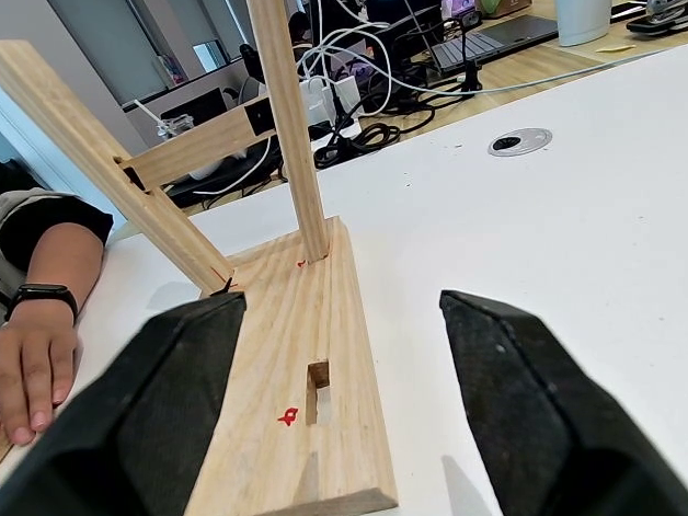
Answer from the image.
Input: From the camera's point of view, is the spot at pixel (121, 168) more than 110 mm away? Reply YES or NO.
Output: YES.
Input: From the camera's point of view, is the spot at pixel (141, 357) more than 30 mm away? Reply YES or NO.
Output: YES.
Input: From the camera's point of view, is the spot at pixel (302, 299) more than 130 mm away? Reply YES or NO.
Output: YES.
Input: From the camera's point of view, is the spot at pixel (127, 173) more than 170 mm away? Reply YES or NO.
Output: YES.
Input: From the camera's point of view, is the spot at pixel (341, 198) more than 700 mm away? Reply YES or NO.
Output: NO.
Input: From the camera's point of view, is the spot at pixel (100, 183) more than 100 mm away? Reply YES or NO.
Output: YES.
Input: Using depth, how far is the spot at pixel (141, 357) from the spot at pixel (302, 299) in millimetres?
Output: 172 mm.
